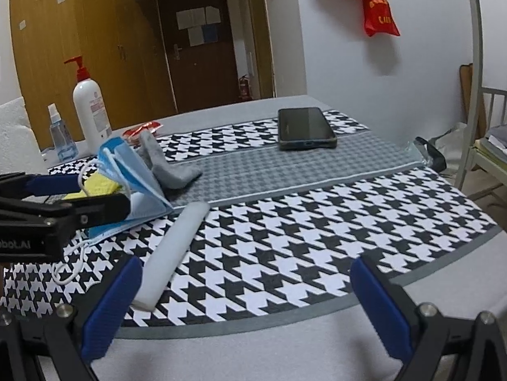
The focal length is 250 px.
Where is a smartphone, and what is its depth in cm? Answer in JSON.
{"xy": [305, 128], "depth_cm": 34.3}
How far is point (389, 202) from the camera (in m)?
0.197
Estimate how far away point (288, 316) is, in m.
0.126
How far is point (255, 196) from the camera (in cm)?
23.7
